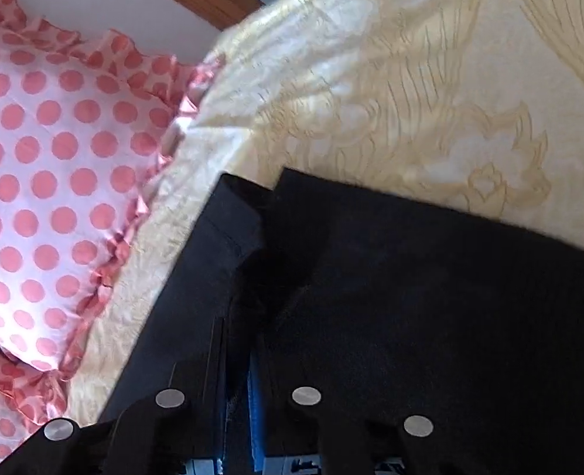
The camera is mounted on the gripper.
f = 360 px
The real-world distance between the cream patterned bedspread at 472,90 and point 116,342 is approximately 31.1 cm.
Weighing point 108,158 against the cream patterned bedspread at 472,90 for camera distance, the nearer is the cream patterned bedspread at 472,90.
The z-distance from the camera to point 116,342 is 27.8 cm.
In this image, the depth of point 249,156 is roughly 23.1 cm.
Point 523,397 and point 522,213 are 5.5 cm apart.
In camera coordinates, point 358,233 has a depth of 13.7 cm.
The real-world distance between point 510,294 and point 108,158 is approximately 34.9 cm.
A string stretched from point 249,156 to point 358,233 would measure 11.9 cm.
